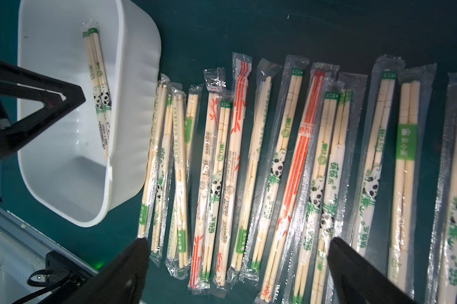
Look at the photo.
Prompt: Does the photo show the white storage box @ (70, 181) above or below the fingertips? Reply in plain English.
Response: In the photo, the white storage box @ (70, 181) is above the fingertips.

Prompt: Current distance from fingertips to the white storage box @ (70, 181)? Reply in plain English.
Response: From the end effector fingertips to the white storage box @ (70, 181) it is 0.286 m.

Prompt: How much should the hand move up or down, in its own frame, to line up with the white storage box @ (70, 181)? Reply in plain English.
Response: The gripper's vertical error to the white storage box @ (70, 181), expressed in its own frame, is 0.076 m down.

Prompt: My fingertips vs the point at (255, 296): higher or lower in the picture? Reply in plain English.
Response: In the picture, the fingertips appear higher than the point at (255, 296).

